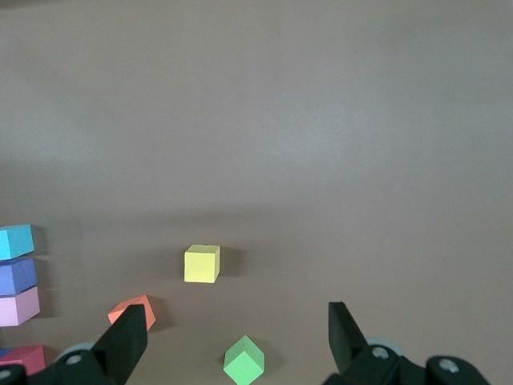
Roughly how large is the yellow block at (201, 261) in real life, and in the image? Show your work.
True span ≈ 7.4 cm
Endpoints: (201, 281), (202, 244)
Span in pixels = √((202 − 201)² + (281 − 244)²) = 37 px
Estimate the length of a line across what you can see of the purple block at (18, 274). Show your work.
True span ≈ 7.0 cm
Endpoints: (18, 258), (18, 293)
Span in pixels = 293 − 258 = 35 px
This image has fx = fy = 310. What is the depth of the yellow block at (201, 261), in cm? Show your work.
Depth = focal length × true span ÷ span in pixels = 310 × 7.4 ÷ 37 = 62.0 cm
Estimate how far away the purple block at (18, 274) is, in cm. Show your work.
Depth = focal length × true span ÷ span in pixels = 310 × 7.0 ÷ 35 = 62.0 cm
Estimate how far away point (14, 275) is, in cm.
62.1
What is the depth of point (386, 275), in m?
0.65
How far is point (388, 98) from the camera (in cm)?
61.9
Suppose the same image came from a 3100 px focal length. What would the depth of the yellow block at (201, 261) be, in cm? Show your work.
Depth = focal length × true span ÷ span in pixels = 3100 × 7.4 ÷ 37 = 620.0 cm
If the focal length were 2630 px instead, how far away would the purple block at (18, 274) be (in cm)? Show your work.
Depth = focal length × true span ÷ span in pixels = 2630 × 7.0 ÷ 35 = 526.0 cm
